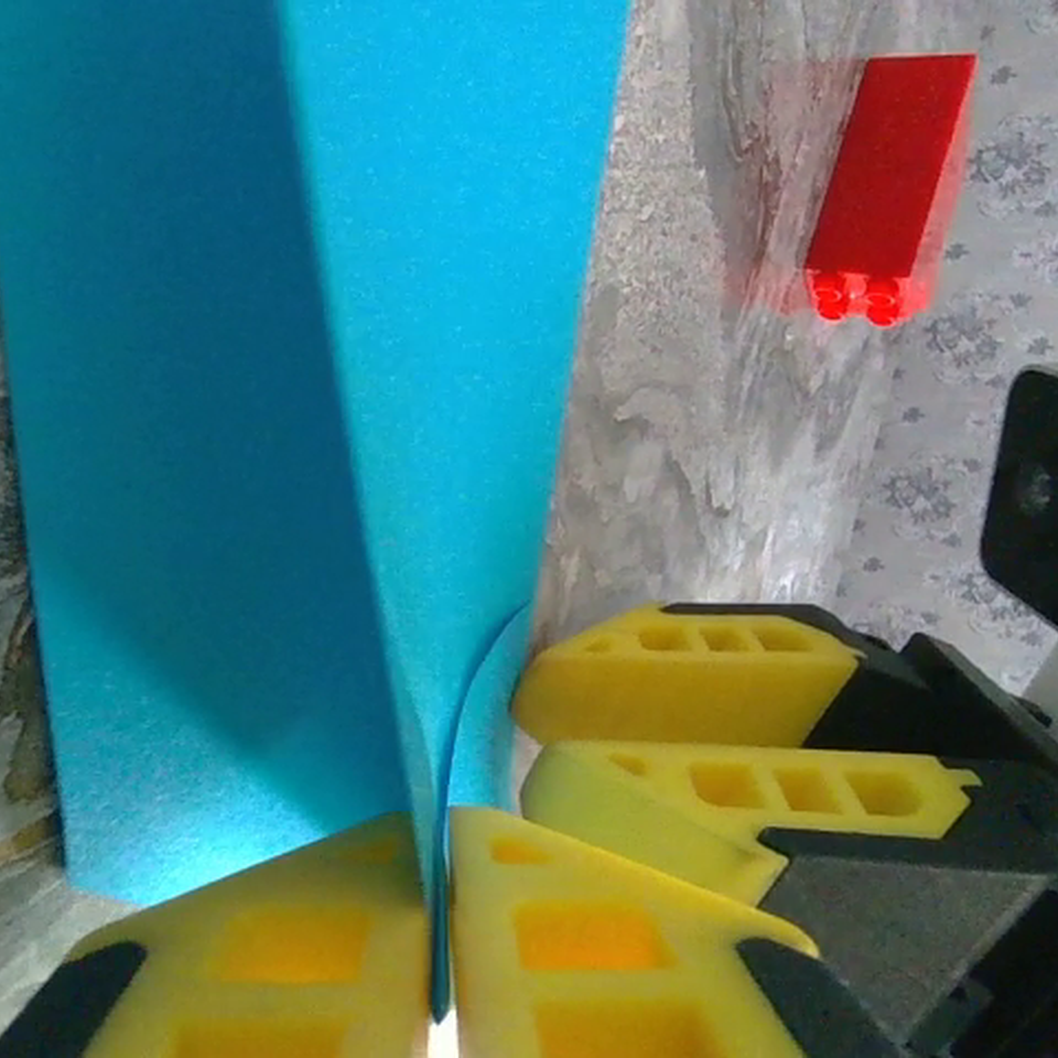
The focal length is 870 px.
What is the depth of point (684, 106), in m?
0.168
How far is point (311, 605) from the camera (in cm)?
9.2
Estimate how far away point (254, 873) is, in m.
0.074
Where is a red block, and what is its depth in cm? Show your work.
Location: (895, 181)
Endpoints: (858, 313), (928, 56)
Apparent size = √((928 − 858)² + (313 − 56)²) = 266 px
True size ≈ 8.3 cm
Distance = focal length × true size / apparent size = 870 × 8.3 / 266 = 27.1 cm
